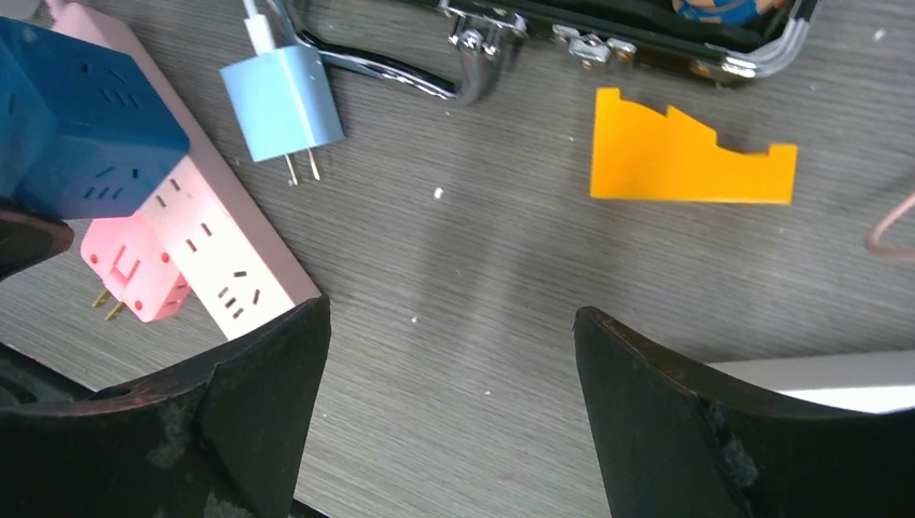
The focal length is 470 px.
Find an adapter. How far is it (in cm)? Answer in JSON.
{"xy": [93, 137], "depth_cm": 18.1}
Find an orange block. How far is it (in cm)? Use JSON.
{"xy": [658, 161], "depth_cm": 16.0}
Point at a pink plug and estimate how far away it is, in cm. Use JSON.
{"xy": [122, 253], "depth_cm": 25.9}
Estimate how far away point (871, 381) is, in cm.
15.5
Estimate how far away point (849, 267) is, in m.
0.174
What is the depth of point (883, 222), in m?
0.166
